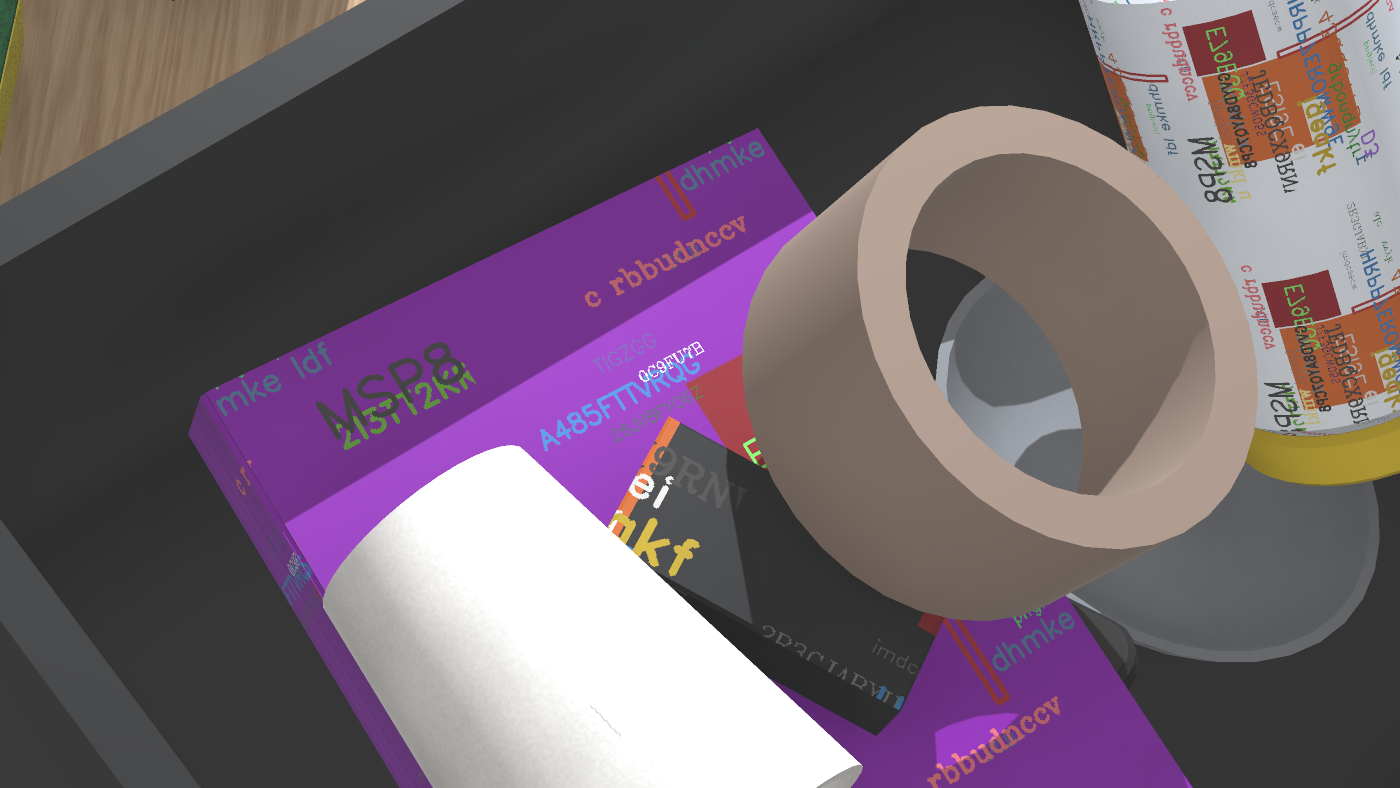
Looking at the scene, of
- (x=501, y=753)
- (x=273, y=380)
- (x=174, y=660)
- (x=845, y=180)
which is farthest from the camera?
(x=845, y=180)

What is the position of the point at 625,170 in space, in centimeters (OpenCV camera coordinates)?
(-2.0, -6.1, 69.9)

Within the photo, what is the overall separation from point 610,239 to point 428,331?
50mm

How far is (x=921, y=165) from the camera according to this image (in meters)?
0.518

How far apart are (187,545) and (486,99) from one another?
0.143m

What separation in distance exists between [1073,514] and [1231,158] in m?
0.123

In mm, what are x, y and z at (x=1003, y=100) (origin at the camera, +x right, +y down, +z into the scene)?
(89, -86, 745)

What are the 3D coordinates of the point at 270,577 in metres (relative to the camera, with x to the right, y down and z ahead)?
(-0.107, 0.046, 0.637)

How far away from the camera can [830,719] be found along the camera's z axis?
0.552m

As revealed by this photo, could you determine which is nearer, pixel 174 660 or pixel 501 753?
pixel 501 753

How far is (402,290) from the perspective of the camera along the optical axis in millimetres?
653

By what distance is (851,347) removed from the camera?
0.500 metres

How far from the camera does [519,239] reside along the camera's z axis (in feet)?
2.248

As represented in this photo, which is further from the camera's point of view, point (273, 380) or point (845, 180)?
point (845, 180)

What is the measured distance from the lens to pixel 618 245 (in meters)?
0.579

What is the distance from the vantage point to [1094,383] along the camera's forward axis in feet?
1.877

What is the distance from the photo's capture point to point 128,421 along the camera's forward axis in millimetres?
594

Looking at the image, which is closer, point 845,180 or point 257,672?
point 257,672

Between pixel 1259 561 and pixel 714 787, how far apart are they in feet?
0.804

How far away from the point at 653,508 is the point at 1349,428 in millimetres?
187

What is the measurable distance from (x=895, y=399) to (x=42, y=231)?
165mm

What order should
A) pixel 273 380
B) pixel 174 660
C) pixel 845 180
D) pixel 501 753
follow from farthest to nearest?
1. pixel 845 180
2. pixel 174 660
3. pixel 273 380
4. pixel 501 753

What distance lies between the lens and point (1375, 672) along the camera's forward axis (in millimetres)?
698
